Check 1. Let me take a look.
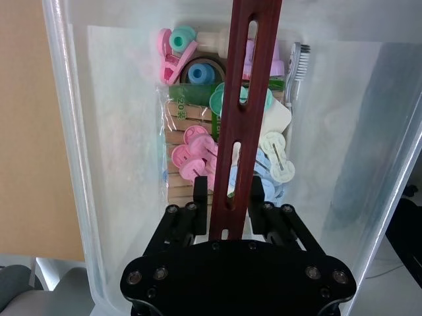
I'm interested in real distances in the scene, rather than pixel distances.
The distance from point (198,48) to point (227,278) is 22 cm.
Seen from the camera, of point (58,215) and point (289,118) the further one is point (58,215).
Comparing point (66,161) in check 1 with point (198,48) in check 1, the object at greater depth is point (66,161) in check 1.
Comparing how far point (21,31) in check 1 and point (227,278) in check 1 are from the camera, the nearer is point (227,278) in check 1.
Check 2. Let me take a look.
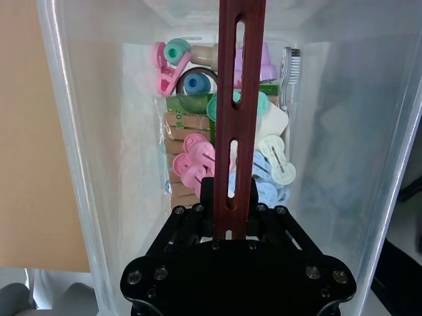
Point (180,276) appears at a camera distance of 11 cm.
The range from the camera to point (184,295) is 10 cm.
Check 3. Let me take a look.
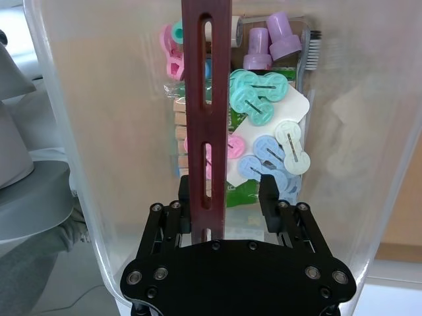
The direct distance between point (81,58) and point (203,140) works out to 10 cm.
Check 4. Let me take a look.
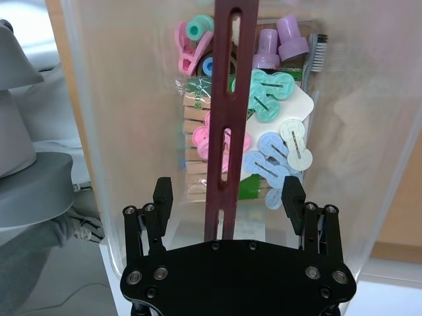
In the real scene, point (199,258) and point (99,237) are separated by 114 cm, point to point.
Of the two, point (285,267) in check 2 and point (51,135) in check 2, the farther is point (51,135) in check 2.
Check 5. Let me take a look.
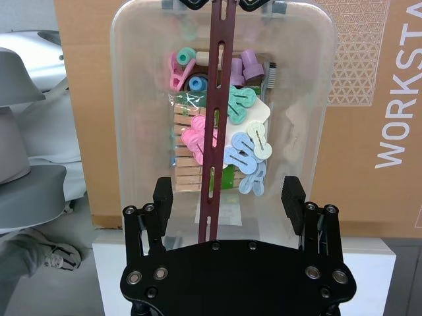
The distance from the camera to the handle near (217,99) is 20 cm.
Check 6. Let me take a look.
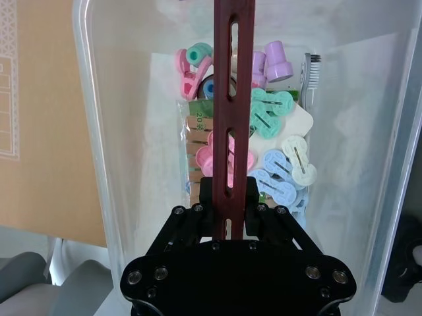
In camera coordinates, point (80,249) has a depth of 61 cm.
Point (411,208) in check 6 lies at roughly 85 cm from the camera.
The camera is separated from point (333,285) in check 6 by 10 cm.
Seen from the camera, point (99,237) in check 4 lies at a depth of 111 cm.
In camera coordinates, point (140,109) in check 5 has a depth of 27 cm.
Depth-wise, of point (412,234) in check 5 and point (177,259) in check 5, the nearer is point (177,259) in check 5.
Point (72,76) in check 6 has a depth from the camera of 40 cm.
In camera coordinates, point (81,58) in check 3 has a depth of 16 cm.
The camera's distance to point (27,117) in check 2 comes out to 43 cm.
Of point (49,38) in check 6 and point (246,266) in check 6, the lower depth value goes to point (246,266) in check 6.
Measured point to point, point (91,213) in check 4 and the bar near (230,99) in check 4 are 117 cm apart.
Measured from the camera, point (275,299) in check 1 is 10 cm away.
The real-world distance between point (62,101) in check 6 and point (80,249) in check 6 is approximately 38 cm.
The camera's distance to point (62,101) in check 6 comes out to 41 cm.
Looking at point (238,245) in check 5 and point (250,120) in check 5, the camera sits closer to point (238,245) in check 5.
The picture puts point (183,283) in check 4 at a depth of 11 cm.
